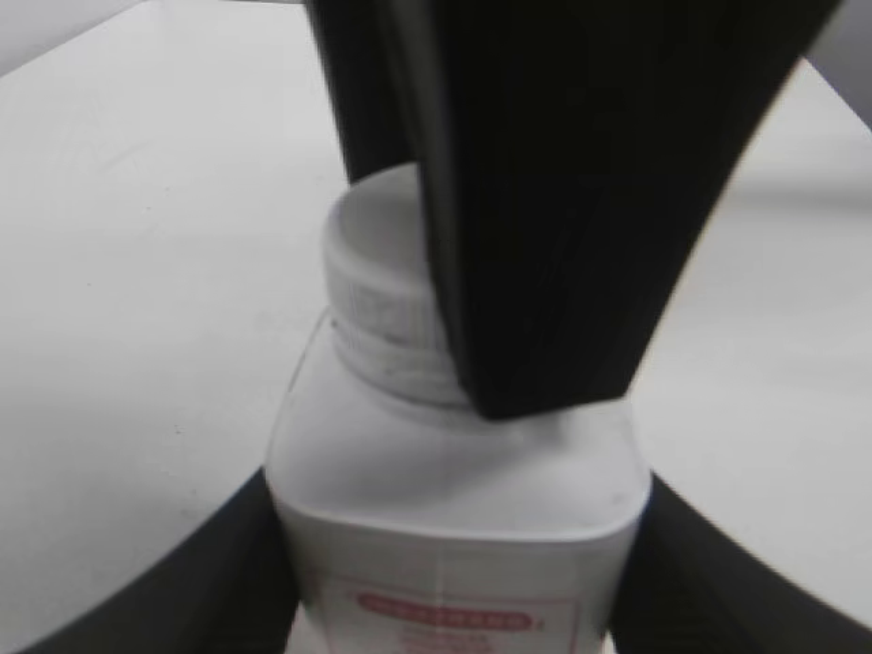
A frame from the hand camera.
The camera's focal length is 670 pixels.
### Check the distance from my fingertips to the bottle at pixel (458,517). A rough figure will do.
3 cm

